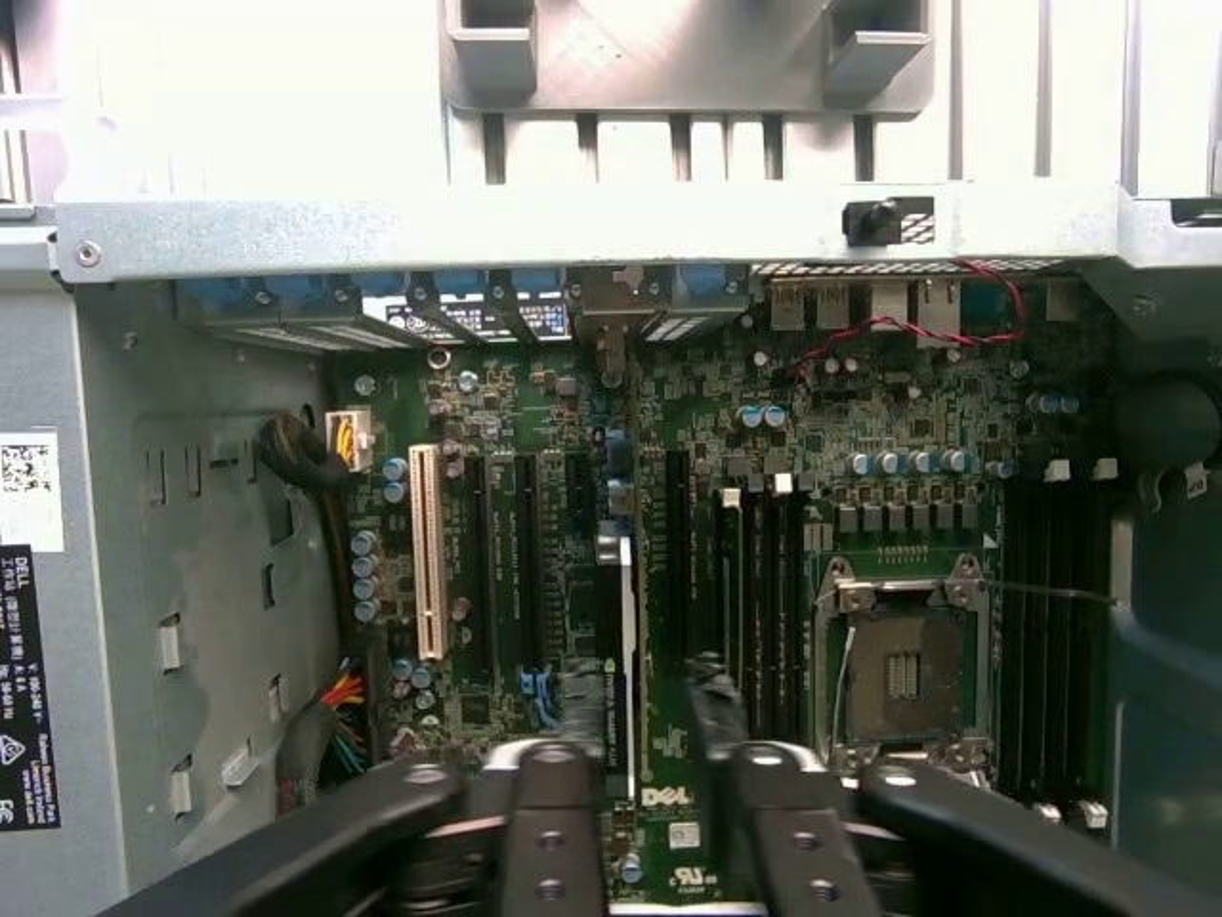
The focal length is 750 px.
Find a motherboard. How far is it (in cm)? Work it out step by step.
Pixel: (783, 491)
Endpoints: (360, 623), (1064, 565)
Size in the image = sqrt((1064 - 360)^2 + (623 - 565)^2) = 706 px
Physical size: about 29.8 cm
Depth = focal length * physical size / size in the image = 750 * 29.8 / 706 = 31.7 cm
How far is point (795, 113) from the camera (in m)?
0.320
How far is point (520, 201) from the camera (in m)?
0.155
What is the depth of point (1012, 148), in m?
0.326
